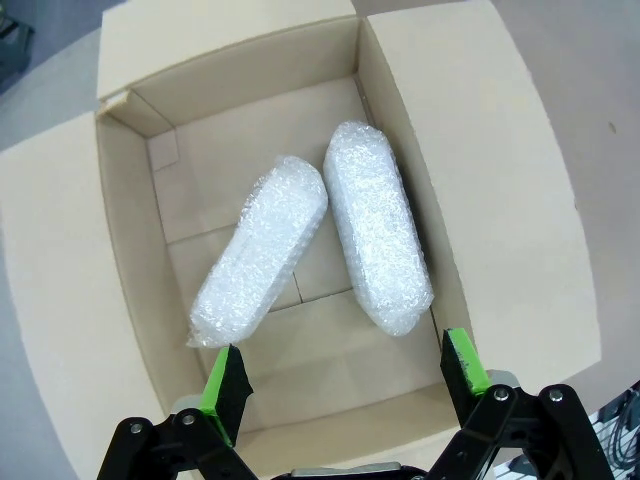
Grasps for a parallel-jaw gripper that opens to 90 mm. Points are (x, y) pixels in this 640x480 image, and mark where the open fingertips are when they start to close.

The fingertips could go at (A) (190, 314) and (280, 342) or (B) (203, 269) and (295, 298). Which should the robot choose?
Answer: B

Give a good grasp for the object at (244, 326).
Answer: [[222, 243], [298, 287]]

